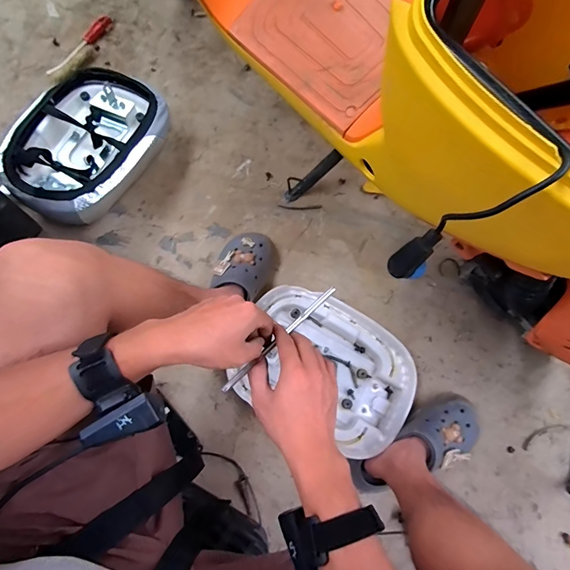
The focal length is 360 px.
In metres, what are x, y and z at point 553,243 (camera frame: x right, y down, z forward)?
(0.242, -0.037, 0.331)

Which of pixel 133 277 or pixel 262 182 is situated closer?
pixel 133 277

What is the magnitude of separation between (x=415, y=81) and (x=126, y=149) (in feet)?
1.915

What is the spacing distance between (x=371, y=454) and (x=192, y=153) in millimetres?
762

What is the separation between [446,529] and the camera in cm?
40.3

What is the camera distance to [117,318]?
1.419 feet

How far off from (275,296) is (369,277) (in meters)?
0.221

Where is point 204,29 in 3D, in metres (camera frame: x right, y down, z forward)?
(-0.218, -0.689, 0.976)

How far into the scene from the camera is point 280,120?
0.912 metres

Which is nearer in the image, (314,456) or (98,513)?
(314,456)

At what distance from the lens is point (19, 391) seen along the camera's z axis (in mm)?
289

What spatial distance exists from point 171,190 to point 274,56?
35.3cm

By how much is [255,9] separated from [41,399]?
75.9cm

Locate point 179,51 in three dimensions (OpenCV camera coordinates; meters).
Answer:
(-0.280, -0.617, 0.955)

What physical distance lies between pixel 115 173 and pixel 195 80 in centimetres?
39.1

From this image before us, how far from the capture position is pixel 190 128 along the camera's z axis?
0.887 m

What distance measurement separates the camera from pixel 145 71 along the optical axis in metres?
0.927

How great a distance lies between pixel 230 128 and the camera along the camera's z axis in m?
0.906

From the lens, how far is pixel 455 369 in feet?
2.525

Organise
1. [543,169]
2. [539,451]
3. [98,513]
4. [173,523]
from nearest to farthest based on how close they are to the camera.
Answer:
[543,169] → [98,513] → [173,523] → [539,451]

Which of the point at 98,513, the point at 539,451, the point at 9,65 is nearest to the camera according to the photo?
the point at 98,513

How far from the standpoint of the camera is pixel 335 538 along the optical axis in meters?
0.298

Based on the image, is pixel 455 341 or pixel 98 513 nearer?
pixel 98 513
